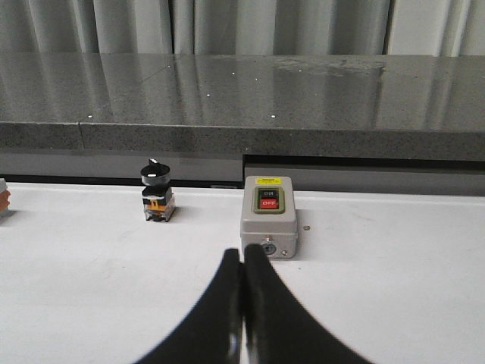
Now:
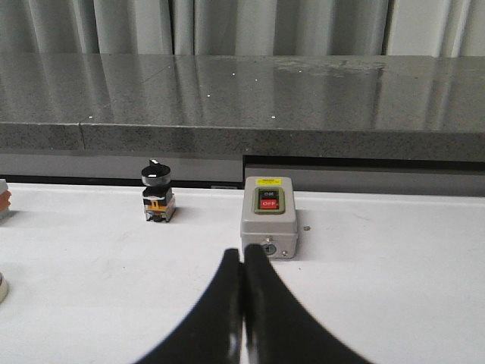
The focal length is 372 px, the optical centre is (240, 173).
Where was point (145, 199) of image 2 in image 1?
[144, 199]
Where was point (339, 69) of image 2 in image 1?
[339, 68]
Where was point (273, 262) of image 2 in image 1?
[272, 261]
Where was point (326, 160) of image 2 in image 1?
[327, 159]
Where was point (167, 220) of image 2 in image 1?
[167, 219]
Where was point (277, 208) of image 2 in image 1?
[277, 207]
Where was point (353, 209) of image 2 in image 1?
[353, 209]
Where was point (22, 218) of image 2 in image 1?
[21, 218]
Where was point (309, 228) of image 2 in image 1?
[309, 228]
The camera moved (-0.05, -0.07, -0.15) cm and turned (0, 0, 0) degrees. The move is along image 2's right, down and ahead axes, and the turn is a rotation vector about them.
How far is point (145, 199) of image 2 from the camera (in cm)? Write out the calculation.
In image 1: (144, 199)
Lens distortion: small
Corrected for the turn = (144, 199) rotated by (0, 0, 0) degrees = (144, 199)
Disparity in x = 144 - 145 = -1 px, too small to triangulate
Depth ≈ 44.7 cm
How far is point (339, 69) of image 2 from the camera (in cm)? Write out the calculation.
In image 1: (339, 68)
Lens distortion: small
Corrected for the turn = (339, 68) rotated by (0, 0, 0) degrees = (339, 68)
Disparity in y = 68 - 69 = -1 px, too small to triangulate
Depth ≈ 85.4 cm
